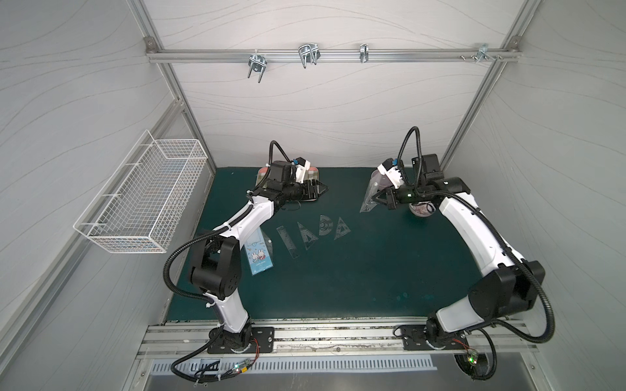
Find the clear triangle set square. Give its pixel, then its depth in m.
(341, 232), 1.007 m
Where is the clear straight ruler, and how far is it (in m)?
(282, 232), 1.008 m
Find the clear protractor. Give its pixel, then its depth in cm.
(325, 224), 102.9 cm
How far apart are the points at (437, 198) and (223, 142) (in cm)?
95.1
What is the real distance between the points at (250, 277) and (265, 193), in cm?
39.6
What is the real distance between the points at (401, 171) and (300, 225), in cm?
50.1
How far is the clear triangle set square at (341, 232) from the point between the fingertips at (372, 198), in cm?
27.5
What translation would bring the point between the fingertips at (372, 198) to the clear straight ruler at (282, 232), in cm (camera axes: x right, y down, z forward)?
-33.3, 14.9, 21.5
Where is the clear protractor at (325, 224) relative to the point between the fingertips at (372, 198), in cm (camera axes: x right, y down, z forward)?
-15.0, 12.2, 23.6
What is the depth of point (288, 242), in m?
0.971
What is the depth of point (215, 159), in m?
1.209
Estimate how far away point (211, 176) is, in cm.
124.8
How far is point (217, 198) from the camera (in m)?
1.118
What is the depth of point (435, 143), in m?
1.165
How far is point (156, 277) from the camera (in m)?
0.819
